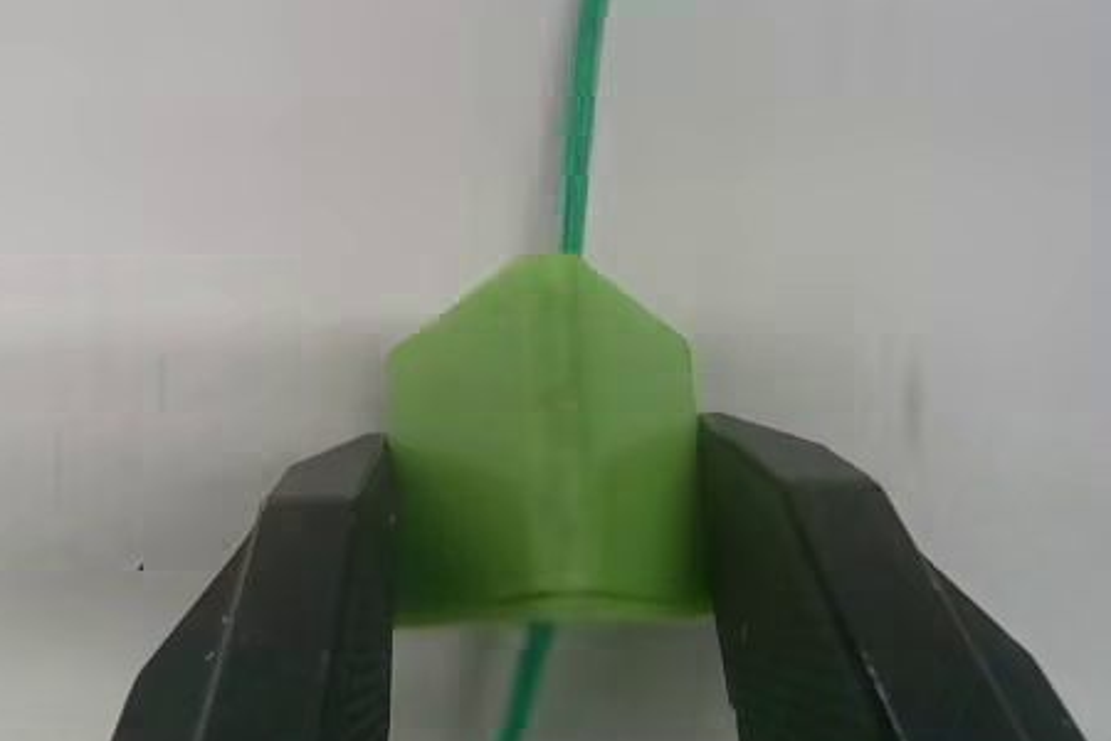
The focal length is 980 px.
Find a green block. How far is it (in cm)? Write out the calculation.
Pixel: (544, 396)
Opposite edges: (537, 257), (553, 617)
Size in pixels = sqrt((553 - 537)**2 + (617 - 257)**2) = 360 px
True size ~ 3.2 cm
Distance from the camera = focal length * true size / size in pixels = 980 * 3.2 / 360 = 8.7 cm
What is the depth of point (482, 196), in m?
0.115
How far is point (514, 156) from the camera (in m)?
0.116
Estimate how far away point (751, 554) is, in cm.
7.9
